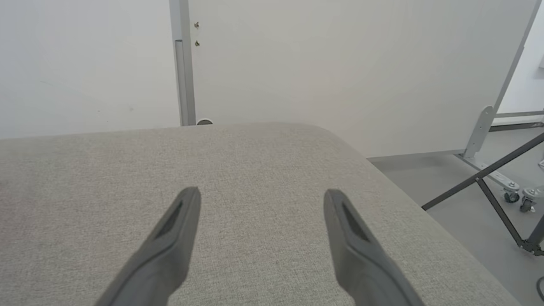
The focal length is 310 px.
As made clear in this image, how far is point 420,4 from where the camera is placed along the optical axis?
31.08 inches

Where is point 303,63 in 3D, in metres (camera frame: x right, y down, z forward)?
(0.077, -0.225, 0.785)

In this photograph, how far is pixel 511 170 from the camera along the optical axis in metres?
1.206

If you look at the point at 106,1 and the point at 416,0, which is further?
the point at 416,0

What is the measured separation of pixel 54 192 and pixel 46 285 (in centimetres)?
11.3

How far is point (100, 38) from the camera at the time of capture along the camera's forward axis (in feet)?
1.844

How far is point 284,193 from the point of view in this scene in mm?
344

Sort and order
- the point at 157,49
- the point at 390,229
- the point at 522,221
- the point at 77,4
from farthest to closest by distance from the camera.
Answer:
the point at 522,221 → the point at 157,49 → the point at 77,4 → the point at 390,229

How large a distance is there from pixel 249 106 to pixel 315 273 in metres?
0.601

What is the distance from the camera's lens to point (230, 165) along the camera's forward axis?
38.1 cm

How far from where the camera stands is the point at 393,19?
2.599ft

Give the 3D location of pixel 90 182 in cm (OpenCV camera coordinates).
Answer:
(-18.8, 3.1, 31.4)

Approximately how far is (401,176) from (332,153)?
76.7 centimetres

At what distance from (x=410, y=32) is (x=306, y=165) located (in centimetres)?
62.4

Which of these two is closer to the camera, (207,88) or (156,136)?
(156,136)

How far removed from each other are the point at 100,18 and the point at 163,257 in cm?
60.6

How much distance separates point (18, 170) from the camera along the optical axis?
320 millimetres

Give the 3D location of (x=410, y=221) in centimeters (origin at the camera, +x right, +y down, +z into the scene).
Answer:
(14.6, 7.2, 33.9)

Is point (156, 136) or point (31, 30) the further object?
point (31, 30)

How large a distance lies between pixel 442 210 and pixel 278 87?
0.636 m

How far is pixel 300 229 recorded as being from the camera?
297 mm

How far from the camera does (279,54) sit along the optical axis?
752mm

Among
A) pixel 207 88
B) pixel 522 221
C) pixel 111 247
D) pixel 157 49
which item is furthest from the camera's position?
pixel 522 221
